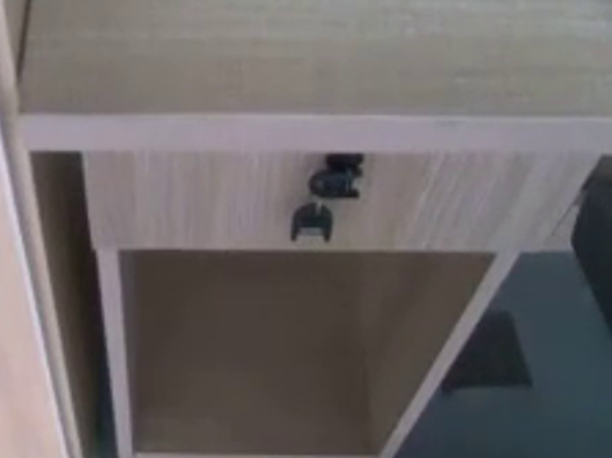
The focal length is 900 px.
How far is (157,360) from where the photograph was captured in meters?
0.983

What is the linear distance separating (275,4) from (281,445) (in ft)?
1.915

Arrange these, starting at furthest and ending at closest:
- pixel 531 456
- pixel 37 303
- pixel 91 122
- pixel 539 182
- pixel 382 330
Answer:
1. pixel 531 456
2. pixel 382 330
3. pixel 37 303
4. pixel 539 182
5. pixel 91 122

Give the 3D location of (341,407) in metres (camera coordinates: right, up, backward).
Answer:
(0.035, -0.195, -0.997)

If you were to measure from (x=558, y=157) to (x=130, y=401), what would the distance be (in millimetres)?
467

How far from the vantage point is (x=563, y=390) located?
46.81 inches

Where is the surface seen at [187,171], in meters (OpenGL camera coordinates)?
(-0.066, 0.031, -0.494)

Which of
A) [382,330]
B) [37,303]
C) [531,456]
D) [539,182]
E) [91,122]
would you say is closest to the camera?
[91,122]

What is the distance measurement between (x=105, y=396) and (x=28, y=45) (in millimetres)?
592

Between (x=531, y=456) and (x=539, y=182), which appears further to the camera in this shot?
(x=531, y=456)

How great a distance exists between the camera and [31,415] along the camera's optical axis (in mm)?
731

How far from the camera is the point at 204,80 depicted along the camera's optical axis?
457 millimetres

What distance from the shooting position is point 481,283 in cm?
67.0

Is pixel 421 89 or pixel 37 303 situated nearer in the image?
pixel 421 89

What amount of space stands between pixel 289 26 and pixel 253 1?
0.026 metres

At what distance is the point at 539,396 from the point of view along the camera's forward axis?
117.8cm

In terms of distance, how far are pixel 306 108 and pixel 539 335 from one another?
85.1 centimetres

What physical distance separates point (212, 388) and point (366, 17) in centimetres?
57.5

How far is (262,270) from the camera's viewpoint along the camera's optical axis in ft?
3.512

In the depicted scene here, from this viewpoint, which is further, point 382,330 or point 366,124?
point 382,330

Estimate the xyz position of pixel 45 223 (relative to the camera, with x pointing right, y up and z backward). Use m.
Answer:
(-0.157, 0.003, -0.528)

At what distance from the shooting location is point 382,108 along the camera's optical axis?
46.1cm

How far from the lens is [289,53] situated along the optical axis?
1.558 ft
